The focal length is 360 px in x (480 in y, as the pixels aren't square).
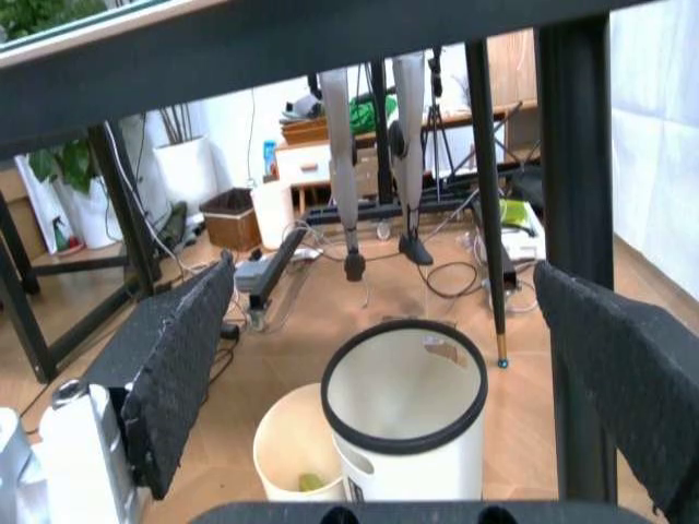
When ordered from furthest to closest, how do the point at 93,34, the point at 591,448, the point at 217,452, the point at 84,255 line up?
the point at 84,255 > the point at 217,452 > the point at 591,448 > the point at 93,34

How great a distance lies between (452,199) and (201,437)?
5.088 feet

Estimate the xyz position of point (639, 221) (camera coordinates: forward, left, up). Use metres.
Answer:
(1.272, -1.061, 0.111)

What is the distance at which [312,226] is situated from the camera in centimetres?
203.9

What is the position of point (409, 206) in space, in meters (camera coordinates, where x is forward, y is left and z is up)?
(1.290, -0.225, 0.151)

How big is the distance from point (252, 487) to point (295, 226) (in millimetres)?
1153

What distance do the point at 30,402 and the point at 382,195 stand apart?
5.513 feet

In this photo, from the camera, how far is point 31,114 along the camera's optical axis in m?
0.27

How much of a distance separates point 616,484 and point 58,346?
1.87 m

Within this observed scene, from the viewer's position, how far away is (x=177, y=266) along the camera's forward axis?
2131 millimetres

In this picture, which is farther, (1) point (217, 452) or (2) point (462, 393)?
(1) point (217, 452)

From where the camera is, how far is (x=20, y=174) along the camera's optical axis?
272.5 cm

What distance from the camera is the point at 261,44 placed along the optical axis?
211 millimetres

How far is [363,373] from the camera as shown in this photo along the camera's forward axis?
576 mm

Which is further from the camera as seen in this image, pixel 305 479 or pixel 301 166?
pixel 301 166

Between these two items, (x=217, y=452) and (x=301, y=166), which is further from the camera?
(x=301, y=166)

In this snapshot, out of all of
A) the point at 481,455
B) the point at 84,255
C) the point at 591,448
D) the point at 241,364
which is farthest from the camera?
the point at 84,255

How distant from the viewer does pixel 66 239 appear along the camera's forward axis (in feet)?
9.21

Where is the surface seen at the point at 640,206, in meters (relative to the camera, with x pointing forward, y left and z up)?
(1.262, -1.056, 0.148)

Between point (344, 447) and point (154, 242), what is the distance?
2.19 m

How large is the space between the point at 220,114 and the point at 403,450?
2.74 metres

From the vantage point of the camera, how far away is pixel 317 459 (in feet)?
2.62

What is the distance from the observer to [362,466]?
432mm
